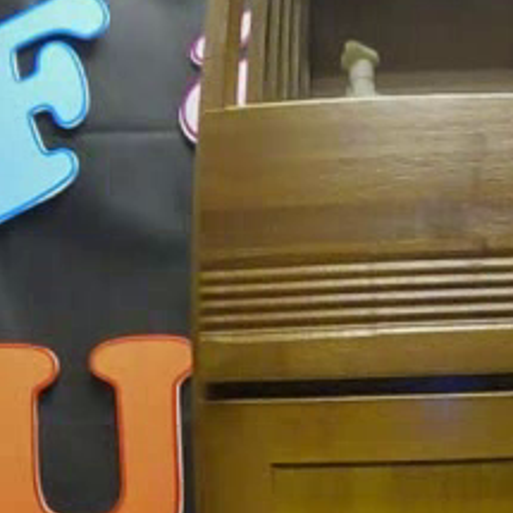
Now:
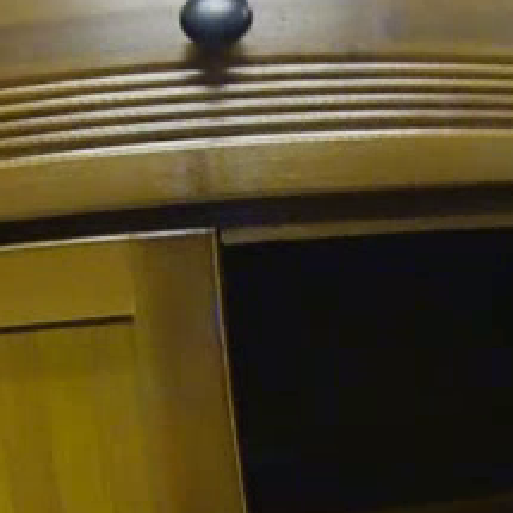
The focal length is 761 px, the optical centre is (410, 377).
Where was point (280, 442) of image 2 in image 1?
out of view
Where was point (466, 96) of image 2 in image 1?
out of view
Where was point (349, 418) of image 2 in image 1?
out of view
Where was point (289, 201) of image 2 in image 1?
out of view
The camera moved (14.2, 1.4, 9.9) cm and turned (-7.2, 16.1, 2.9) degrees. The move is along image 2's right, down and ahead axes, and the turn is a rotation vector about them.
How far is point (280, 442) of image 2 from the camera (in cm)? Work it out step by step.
In image 1: out of view, so can't triangulate
Depth by eye ≈ 58.9 cm
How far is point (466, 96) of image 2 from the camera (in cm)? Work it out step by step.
In image 1: out of view, so can't triangulate
Depth by eye ≈ 27.8 cm
